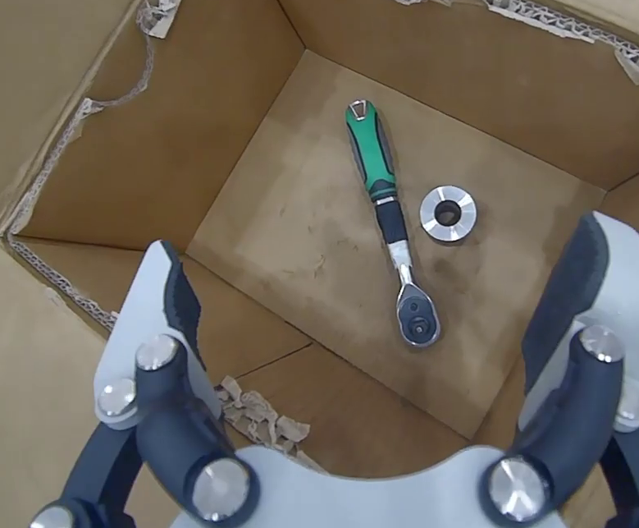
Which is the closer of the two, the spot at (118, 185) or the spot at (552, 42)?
spot at (552, 42)

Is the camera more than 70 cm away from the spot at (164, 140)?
No.

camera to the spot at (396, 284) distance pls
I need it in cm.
32.2

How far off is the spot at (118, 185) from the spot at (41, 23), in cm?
10.7

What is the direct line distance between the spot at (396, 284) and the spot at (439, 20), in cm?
19.8

